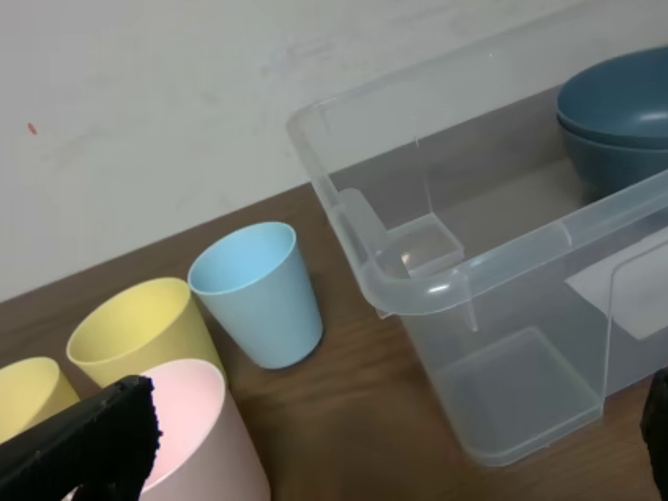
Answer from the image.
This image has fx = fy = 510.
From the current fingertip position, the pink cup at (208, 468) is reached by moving three inches left, five inches down and three inches forward.
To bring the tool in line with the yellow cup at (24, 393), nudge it left.
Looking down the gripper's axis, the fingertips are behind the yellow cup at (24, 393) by six inches.
